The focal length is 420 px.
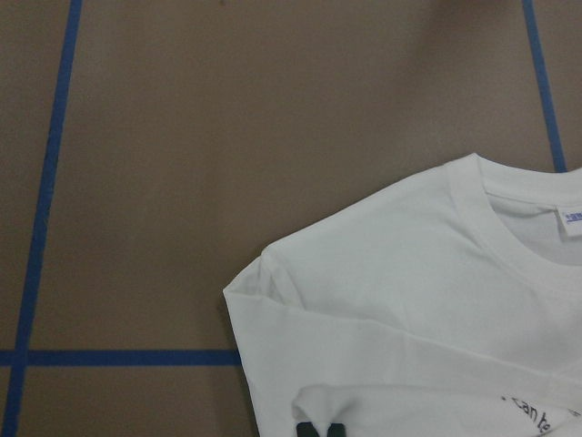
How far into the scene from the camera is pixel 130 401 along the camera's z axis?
0.904 ft

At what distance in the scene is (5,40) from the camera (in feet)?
1.122

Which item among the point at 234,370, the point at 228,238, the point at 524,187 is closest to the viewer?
the point at 234,370

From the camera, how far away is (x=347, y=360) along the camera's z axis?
276mm

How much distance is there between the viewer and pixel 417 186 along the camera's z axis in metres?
0.324

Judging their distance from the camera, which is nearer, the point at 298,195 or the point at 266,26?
the point at 298,195

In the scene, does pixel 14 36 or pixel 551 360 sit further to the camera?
pixel 14 36

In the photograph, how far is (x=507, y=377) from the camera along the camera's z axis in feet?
0.938

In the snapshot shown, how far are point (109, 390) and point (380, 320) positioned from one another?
18.6 cm

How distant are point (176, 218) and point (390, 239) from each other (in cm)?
15.7

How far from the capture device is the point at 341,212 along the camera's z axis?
313mm

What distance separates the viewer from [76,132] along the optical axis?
324 millimetres

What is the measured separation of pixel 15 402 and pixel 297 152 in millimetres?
257

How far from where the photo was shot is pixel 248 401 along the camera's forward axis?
27.9 centimetres

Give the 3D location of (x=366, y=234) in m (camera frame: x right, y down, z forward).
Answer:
(0.055, 0.010, 0.310)

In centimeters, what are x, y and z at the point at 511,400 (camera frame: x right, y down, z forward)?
(14.3, 11.7, 27.4)

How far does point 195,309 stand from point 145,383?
0.188 ft

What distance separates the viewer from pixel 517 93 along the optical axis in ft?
1.165

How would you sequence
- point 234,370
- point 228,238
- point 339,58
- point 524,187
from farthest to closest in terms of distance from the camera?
point 339,58 → point 524,187 → point 228,238 → point 234,370

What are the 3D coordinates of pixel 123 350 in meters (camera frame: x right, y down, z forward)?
(-0.113, 0.087, 0.283)

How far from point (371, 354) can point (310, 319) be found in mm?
46

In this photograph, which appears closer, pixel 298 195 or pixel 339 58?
pixel 298 195

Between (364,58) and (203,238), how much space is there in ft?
0.657
